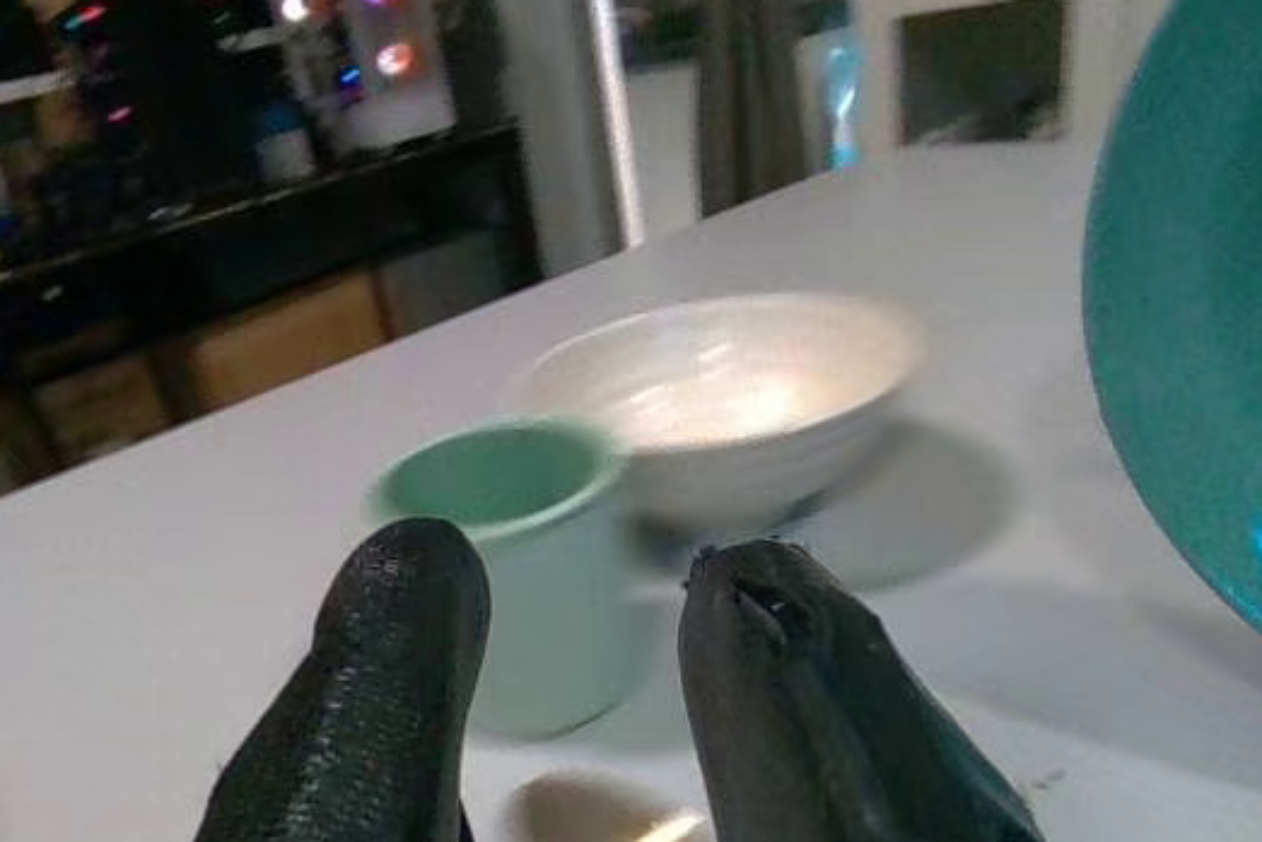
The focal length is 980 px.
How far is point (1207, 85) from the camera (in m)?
0.245
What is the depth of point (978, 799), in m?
0.064
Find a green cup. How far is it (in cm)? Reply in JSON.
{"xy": [520, 551], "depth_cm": 28.3}
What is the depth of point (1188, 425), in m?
0.254
